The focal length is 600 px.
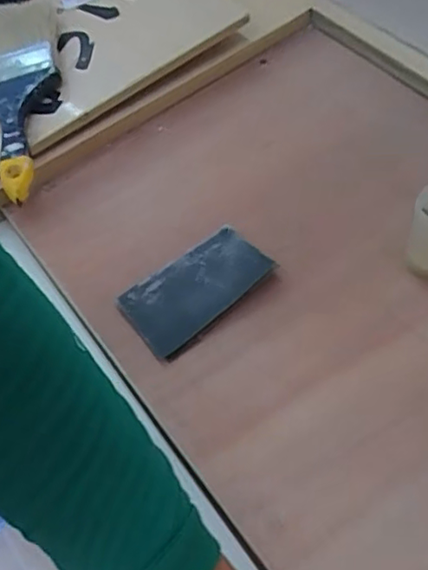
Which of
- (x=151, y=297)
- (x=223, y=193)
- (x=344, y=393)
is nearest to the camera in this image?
(x=344, y=393)

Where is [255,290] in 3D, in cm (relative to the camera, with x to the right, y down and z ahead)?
(3.2, 0.4, 46.5)

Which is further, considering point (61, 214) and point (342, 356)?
point (61, 214)

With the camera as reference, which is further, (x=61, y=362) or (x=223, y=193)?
(x=223, y=193)

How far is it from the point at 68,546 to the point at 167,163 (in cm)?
34.8

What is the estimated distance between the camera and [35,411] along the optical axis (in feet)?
0.922

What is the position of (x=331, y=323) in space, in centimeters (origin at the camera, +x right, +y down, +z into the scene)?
(8.8, 2.9, 45.3)

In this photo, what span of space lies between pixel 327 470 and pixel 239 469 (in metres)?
0.057

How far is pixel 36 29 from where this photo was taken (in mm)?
580

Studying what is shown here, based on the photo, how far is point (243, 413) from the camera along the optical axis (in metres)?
0.416

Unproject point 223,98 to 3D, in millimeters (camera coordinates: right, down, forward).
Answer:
(8, -177, 571)

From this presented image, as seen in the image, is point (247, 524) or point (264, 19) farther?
point (264, 19)

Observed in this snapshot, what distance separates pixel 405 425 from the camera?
1.316ft

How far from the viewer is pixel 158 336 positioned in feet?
1.477

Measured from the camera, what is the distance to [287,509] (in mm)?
377

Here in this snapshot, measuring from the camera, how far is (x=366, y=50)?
606 millimetres

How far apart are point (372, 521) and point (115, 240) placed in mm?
286

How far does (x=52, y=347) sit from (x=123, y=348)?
0.497 feet

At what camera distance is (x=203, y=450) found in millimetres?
403

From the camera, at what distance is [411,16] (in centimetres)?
65.1

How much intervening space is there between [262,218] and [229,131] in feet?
0.325

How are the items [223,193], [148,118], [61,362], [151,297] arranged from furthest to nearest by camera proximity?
[148,118] → [223,193] → [151,297] → [61,362]

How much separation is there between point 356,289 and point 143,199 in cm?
19.8
